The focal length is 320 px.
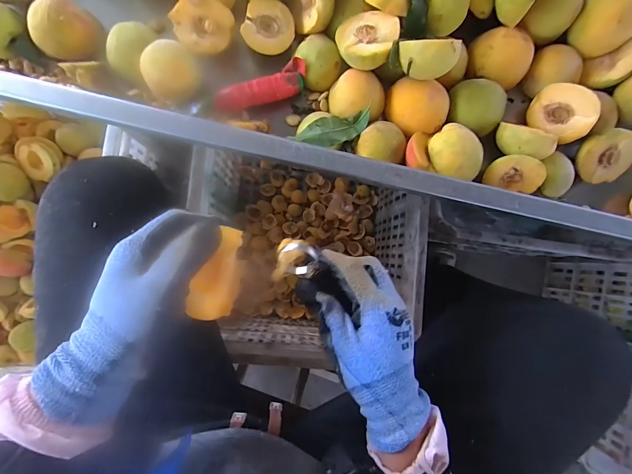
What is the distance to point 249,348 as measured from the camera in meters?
0.487

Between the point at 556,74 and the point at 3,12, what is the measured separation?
58.0 centimetres

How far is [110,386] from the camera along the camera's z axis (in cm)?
20.1

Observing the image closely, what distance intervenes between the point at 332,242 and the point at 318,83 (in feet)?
1.438

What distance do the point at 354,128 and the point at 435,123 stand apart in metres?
0.088

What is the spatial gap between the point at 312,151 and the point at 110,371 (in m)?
0.230

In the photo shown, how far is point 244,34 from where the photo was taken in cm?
33.5

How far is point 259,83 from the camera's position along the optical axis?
1.078 feet

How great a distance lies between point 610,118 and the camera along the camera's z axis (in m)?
0.359

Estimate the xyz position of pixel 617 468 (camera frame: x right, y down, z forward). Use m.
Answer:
(0.532, 0.409, 0.561)

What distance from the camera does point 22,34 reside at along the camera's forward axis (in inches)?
12.74

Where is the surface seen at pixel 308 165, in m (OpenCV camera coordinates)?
(-0.007, -0.069, 0.304)

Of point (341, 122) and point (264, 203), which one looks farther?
point (264, 203)

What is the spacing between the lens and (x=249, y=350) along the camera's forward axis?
483 mm

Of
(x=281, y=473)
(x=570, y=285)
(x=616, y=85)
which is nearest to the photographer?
(x=281, y=473)

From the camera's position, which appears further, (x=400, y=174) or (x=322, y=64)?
(x=322, y=64)

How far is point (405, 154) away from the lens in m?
0.339

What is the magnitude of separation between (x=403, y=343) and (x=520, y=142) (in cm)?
24.6

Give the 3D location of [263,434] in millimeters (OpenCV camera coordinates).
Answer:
(-49, 185, 297)

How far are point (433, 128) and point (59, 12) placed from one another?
39.7 centimetres

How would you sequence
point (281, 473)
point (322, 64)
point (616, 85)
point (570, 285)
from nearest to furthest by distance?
point (281, 473) → point (322, 64) → point (616, 85) → point (570, 285)

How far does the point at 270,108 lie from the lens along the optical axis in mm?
367

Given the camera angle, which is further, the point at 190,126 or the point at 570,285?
the point at 570,285
